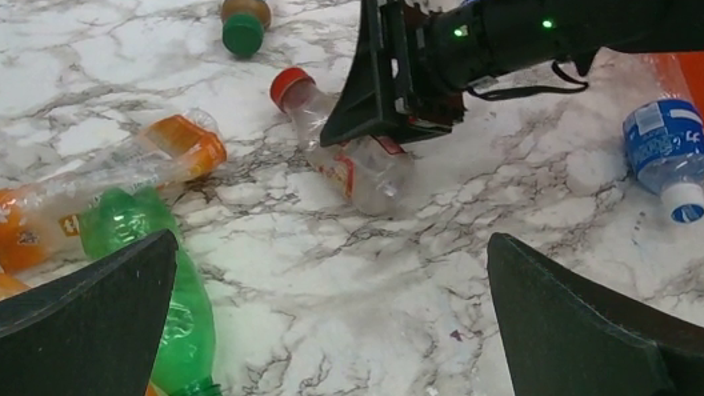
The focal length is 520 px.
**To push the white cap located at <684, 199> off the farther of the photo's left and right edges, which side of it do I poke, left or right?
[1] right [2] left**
1

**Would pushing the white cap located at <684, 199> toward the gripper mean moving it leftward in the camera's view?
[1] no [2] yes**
2

